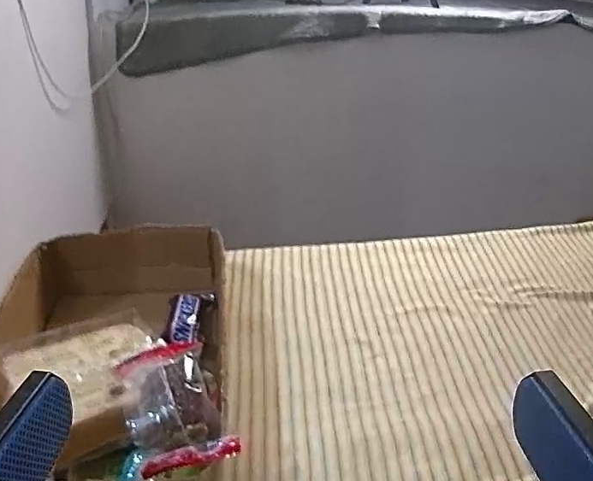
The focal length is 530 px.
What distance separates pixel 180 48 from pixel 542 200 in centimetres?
77.0

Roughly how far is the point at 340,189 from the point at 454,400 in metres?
0.645

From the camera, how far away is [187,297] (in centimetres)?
41.4

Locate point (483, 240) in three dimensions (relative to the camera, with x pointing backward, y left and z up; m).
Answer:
(-0.524, -0.195, -0.001)

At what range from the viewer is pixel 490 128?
3.022 ft

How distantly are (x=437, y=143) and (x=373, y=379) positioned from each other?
0.655m

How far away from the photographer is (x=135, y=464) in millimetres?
267

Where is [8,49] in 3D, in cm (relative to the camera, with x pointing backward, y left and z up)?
(-48.5, 31.5, 20.7)

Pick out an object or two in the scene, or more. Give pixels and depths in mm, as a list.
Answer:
- tan packet (85, 364): 289 mm
- cardboard box (124, 253): 443 mm
- striped bed (432, 424): 328 mm

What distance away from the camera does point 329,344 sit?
0.403 metres

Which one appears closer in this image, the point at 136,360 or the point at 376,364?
the point at 136,360

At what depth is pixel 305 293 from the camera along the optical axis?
459mm

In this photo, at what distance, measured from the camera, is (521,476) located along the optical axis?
0.283 m

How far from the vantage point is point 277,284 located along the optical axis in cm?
47.0

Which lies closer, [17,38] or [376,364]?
[376,364]

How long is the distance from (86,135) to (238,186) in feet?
0.936

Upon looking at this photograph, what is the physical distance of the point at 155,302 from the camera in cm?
44.3

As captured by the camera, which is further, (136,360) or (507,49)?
(507,49)
